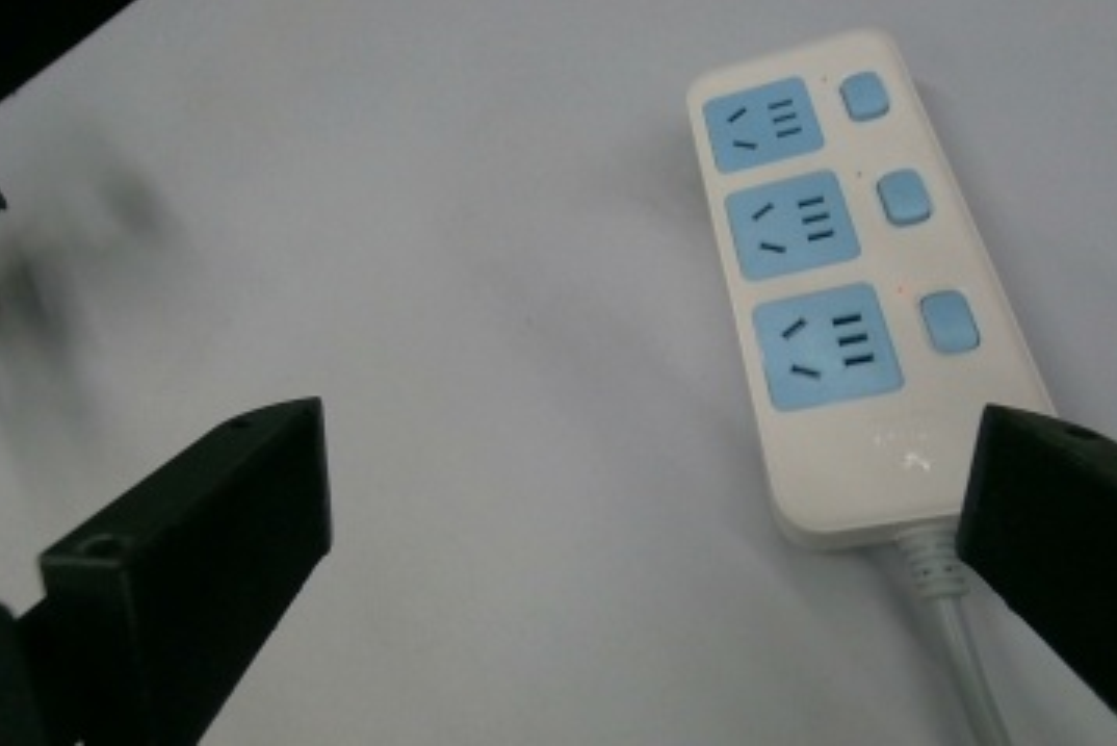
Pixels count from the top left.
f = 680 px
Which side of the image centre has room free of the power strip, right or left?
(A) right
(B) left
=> (B)
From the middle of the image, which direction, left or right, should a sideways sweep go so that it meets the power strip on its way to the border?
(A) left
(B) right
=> (B)
